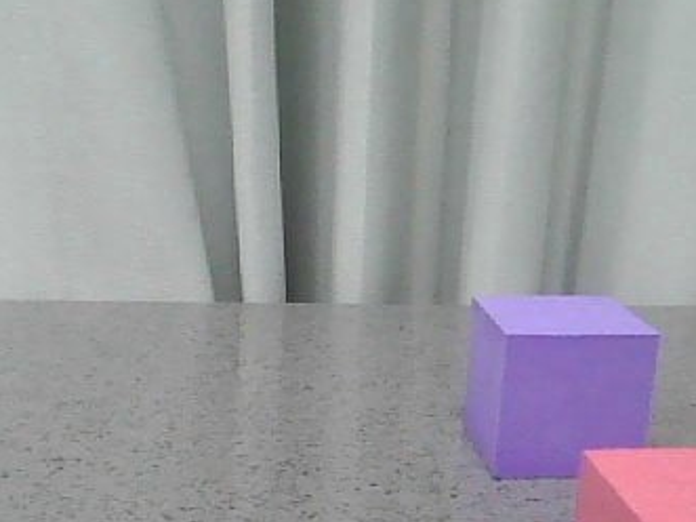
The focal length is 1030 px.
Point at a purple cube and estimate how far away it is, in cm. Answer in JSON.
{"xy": [560, 363], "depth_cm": 39.2}
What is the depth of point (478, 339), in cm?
43.3
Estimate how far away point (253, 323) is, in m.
0.61
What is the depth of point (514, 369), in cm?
39.1
